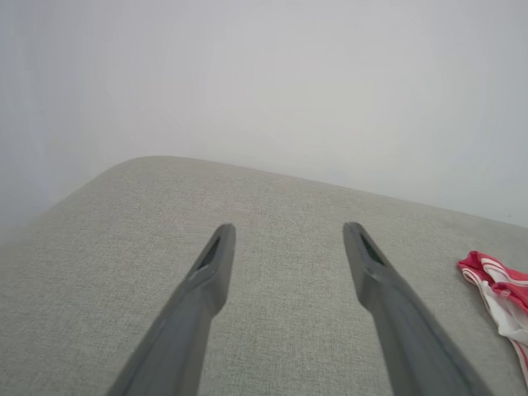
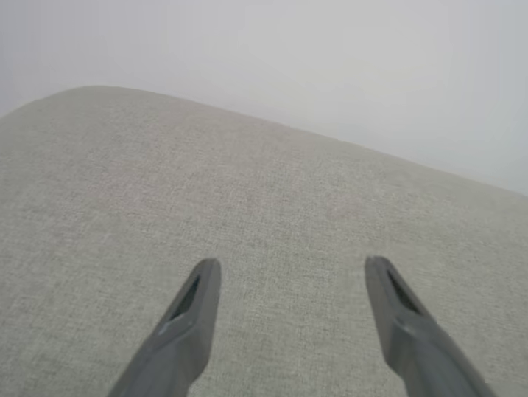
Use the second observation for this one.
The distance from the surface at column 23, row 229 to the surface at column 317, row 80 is 47.8 cm.
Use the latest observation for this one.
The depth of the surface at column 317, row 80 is 59.2 cm.
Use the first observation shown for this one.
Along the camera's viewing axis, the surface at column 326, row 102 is 60.3 cm out.
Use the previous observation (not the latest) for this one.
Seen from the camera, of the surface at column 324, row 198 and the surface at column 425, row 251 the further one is the surface at column 324, row 198.
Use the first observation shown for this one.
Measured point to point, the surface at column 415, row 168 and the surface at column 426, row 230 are 32.9 cm apart.
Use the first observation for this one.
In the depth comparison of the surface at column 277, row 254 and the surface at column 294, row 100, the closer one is the surface at column 277, row 254.
